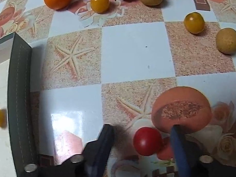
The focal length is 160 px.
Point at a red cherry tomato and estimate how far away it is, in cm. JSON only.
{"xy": [147, 140], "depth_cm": 10.8}
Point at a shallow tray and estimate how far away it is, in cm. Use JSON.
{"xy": [19, 91], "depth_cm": 11.5}
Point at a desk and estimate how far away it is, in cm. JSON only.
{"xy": [140, 55], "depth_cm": 14.6}
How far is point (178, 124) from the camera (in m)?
0.128
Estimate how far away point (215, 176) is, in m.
0.061
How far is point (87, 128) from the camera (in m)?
0.127
